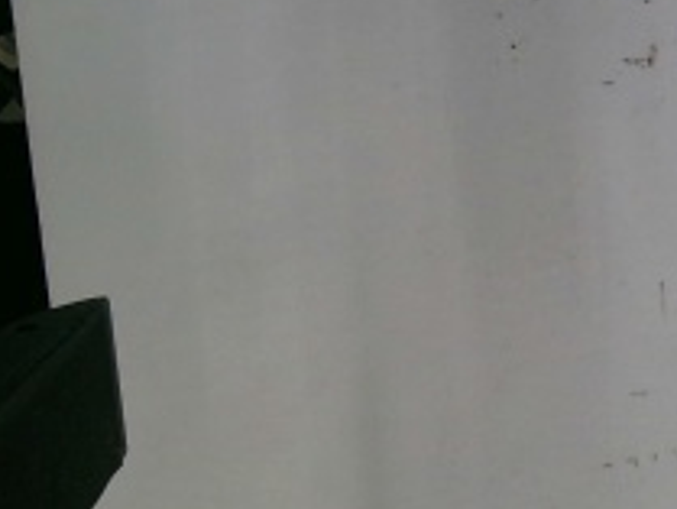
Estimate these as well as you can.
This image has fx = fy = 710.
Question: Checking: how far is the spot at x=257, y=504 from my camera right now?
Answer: About 27.1 centimetres.

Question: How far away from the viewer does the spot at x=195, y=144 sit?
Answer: About 27.3 centimetres.

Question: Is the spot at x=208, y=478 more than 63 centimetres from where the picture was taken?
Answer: No.

